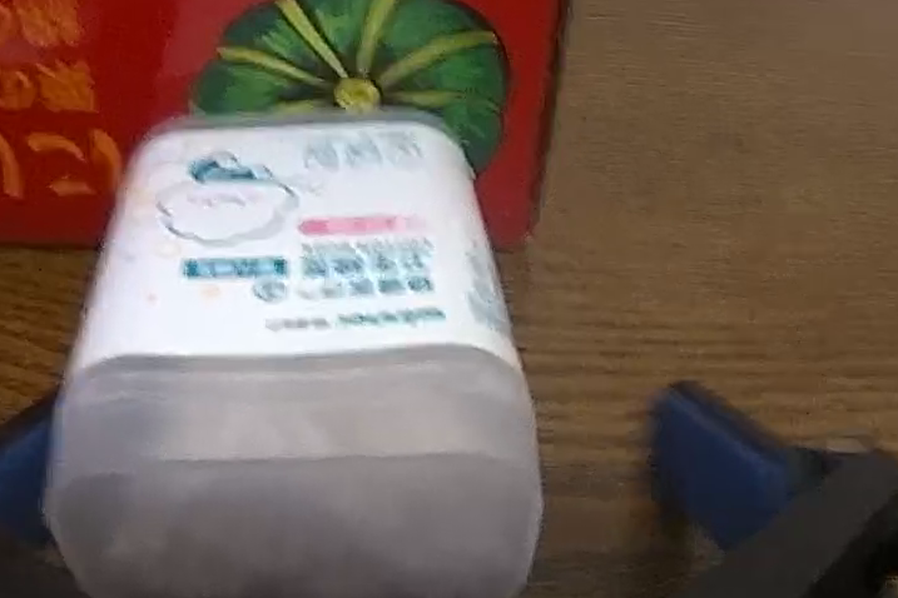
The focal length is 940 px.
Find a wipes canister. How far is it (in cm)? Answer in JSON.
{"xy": [293, 357], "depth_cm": 12.1}
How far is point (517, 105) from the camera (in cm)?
17.7
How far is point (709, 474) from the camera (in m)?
0.119
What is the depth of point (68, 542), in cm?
11.5
